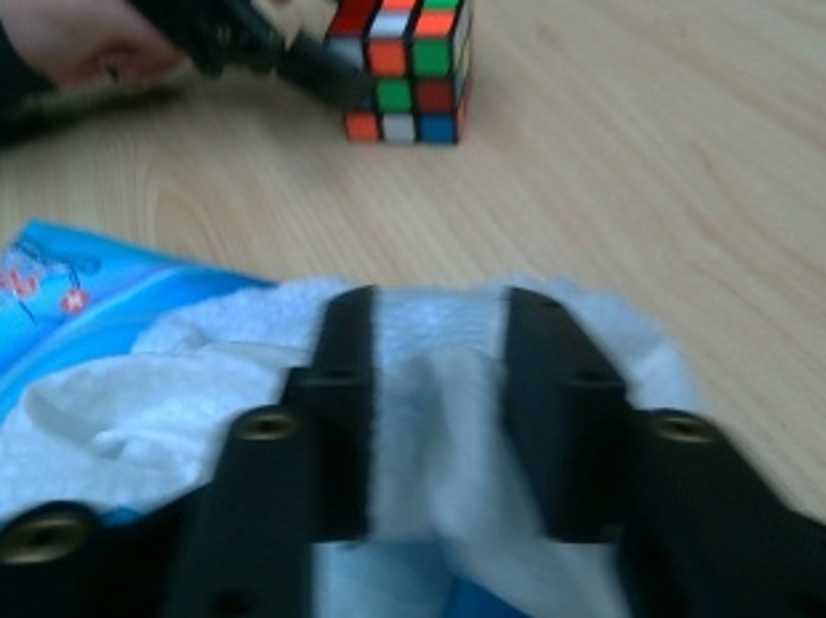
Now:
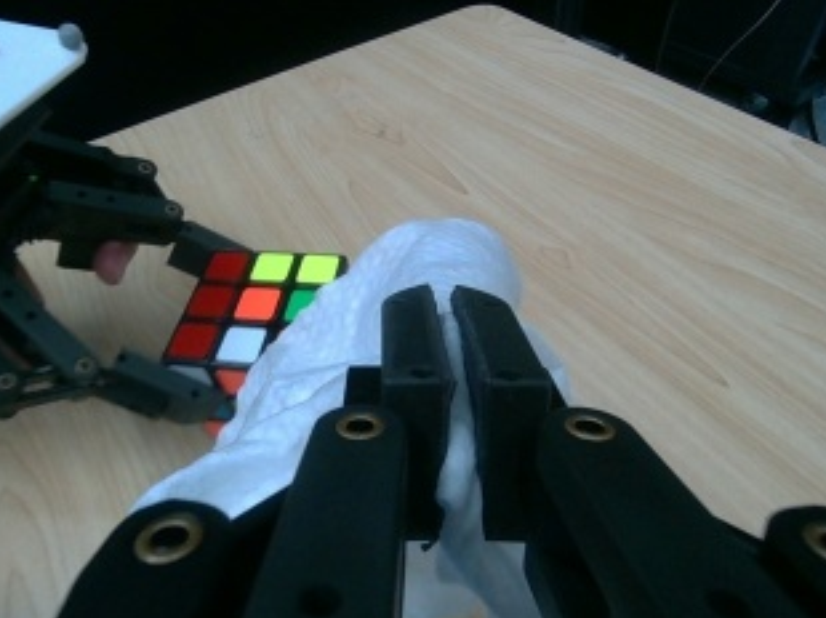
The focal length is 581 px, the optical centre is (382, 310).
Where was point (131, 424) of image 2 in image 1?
[270, 146]
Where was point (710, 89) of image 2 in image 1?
out of view
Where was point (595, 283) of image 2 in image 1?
[715, 48]
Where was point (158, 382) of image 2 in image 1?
[323, 60]
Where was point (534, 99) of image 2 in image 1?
out of view
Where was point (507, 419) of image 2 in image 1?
on the gripper
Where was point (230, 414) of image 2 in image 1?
[373, 107]
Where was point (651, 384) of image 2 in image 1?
[764, 127]
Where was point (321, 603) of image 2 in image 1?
on the gripper
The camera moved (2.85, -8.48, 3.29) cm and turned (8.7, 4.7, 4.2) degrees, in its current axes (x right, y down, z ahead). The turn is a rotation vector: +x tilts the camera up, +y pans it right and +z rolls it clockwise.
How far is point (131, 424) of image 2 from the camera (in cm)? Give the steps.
Match in image 1: (270, 146)
Lens distortion: small
With the camera's turn undone = (270, 146) rotated by (-8.7, -4.7, -4.2) degrees = (215, 246)
Shift in y = 246 − 424 = -178 px
Pixels from centre = 246 − 310 = -64 px
Depth = (focal length × move down − pixels from centre × move ahead) / shift = (581 × (-8.48) − (-64) × 3.29) / (-178) = (-4926.88 − (-210.56)) / (-178) = -4716.32 / (-178) = 26.5 cm
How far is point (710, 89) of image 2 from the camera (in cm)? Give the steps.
Match in image 1: out of view, so can't triangulate
Depth ≈ 131.3 cm
